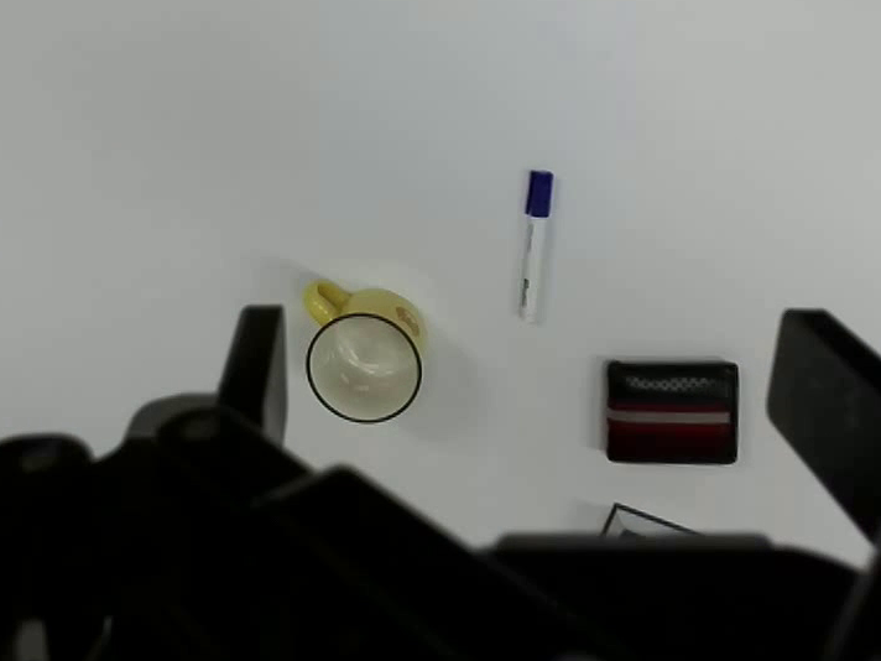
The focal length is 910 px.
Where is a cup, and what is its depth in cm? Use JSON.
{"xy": [366, 348], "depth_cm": 79.6}
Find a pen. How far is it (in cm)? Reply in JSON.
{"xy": [537, 202], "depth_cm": 76.0}
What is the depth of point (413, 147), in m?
0.776
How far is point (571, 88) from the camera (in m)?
0.741
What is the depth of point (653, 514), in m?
0.819
